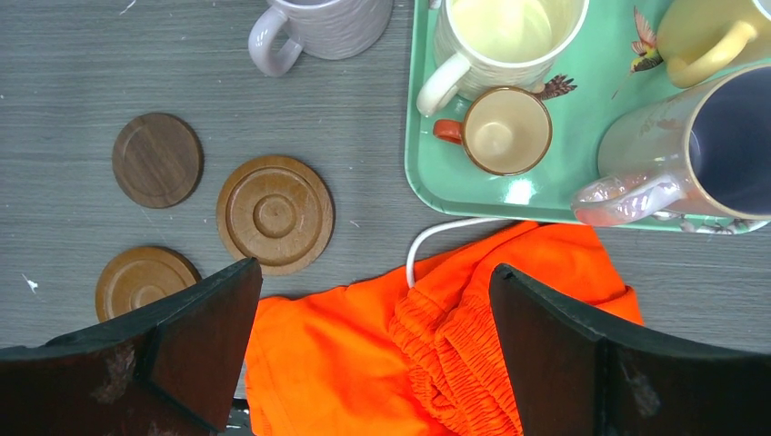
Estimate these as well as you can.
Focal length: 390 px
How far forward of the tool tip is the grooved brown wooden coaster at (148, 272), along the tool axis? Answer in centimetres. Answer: 12.1 cm
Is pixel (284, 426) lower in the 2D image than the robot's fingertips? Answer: yes
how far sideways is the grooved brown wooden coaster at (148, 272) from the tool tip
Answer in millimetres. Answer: left: 218 mm
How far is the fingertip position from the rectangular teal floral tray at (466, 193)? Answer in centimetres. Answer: 21.7 cm
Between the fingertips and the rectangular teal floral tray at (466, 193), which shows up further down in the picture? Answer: the fingertips
